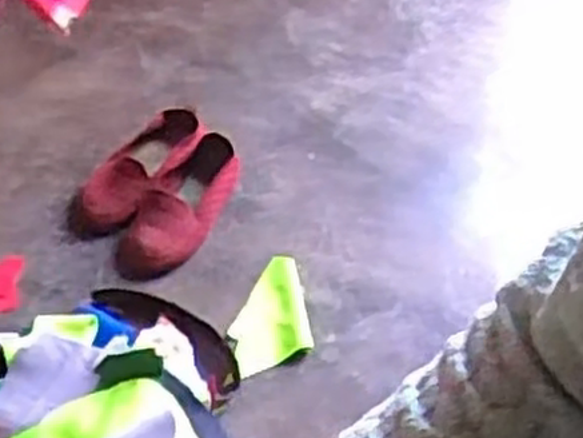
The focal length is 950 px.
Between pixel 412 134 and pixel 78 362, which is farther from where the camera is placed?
pixel 412 134

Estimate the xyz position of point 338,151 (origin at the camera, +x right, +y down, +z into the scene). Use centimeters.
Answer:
(6.4, -9.2, 131.1)

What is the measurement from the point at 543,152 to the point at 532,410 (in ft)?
3.12

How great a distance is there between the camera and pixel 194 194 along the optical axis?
3.989 feet

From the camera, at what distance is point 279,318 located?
3.665 feet

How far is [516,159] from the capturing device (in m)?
1.35

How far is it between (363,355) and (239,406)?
16.1 centimetres

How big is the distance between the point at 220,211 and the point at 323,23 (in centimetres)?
41.7

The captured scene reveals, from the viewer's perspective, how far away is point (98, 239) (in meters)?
1.19

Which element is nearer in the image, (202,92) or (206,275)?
(206,275)

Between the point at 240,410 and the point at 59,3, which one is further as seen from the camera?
the point at 59,3

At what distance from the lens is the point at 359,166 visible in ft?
4.27

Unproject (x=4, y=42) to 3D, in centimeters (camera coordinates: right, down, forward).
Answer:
(-42.4, -26.1, 140.8)

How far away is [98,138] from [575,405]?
3.180 ft

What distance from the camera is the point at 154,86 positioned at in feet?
4.65

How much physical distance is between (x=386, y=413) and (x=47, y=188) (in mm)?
870

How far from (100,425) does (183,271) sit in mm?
294

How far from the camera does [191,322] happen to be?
1100mm

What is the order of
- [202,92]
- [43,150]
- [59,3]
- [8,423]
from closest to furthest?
[8,423], [59,3], [43,150], [202,92]

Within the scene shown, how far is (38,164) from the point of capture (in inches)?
50.28

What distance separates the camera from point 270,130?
52.07 inches

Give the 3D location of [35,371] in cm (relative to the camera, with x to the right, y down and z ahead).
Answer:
(-26.6, 15.9, 97.6)

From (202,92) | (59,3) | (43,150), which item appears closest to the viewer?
(59,3)
